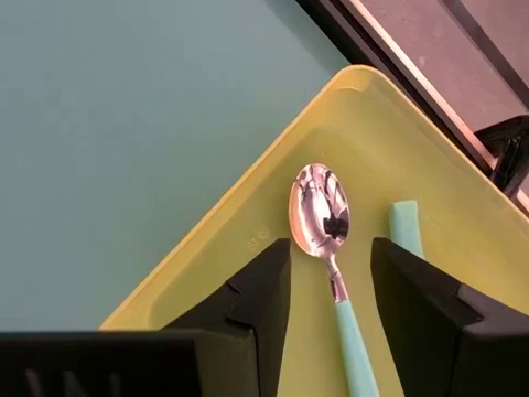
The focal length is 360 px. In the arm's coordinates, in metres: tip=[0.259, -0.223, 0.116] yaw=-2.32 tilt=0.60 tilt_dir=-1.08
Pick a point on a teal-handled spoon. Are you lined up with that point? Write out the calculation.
Teal-handled spoon: at (319, 208)
Spot straight below the gripper: (282, 266)
Error right in the picture ≈ 0.011 m
Error up in the picture ≈ 0.028 m
Picture right, in the arm's axes = (cos(yaw), sin(yaw)) = (cos(-2.32), sin(-2.32)) = (-0.681, -0.732)
Picture up, in the arm's axes = (-sin(yaw), cos(yaw)) = (0.732, -0.681)
Move = error right × picture right + error up × picture up = 0.011 × (-0.681, -0.732) + 0.028 × (0.732, -0.681) = (0.013, -0.027) m
Target = tip + move = (0.259, -0.223) + (0.013, -0.027) = (0.272, -0.250) m
Length of the move = √(0.013² + (-0.027)²) = 0.030 m
Lined up (within 0.02 m)? 0.030 ≥ 0.02, so no
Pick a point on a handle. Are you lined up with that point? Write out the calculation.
Handle: at (514, 138)
Spot straight below the gripper: (282, 266)
Error right in the picture ≈ 0.162 m
Error up in the picture ≈ 0.089 m
Picture right, in the arm's axes = (cos(yaw), sin(yaw)) = (cos(-2.32), sin(-2.32)) = (-0.681, -0.732)
Picture up, in the arm's axes = (-sin(yaw), cos(yaw)) = (0.732, -0.681)
Move = error right × picture right + error up × picture up = 0.162 × (-0.681, -0.732) + 0.089 × (0.732, -0.681) = (-0.045, -0.179) m
Target = tip + move = (0.259, -0.223) + (-0.045, -0.179) = (0.214, -0.402) m
Length of the move = √((-0.045)² + (-0.179)²) = 0.185 m
Lined up (within 0.02 m)? 0.185 ≥ 0.02, so no
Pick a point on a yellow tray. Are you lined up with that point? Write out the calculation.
Yellow tray: at (359, 131)
Spot straight below the gripper: (282, 266)
Error right in the picture ≈ 0.045 m
Error up in the picture ≈ 0.083 m
Picture right, in the arm's axes = (cos(yaw), sin(yaw)) = (cos(-2.32), sin(-2.32)) = (-0.681, -0.732)
Picture up, in the arm's axes = (-sin(yaw), cos(yaw)) = (0.732, -0.681)
Move = error right × picture right + error up × picture up = 0.045 × (-0.681, -0.732) + 0.083 × (0.732, -0.681) = (0.030, -0.089) m
Target = tip + move = (0.259, -0.223) + (0.030, -0.089) = (0.289, -0.312) m
Length of the move = √(0.030² + (-0.089)²) = 0.094 m
Lined up (within 0.02 m)? 0.094 ≥ 0.02, so no
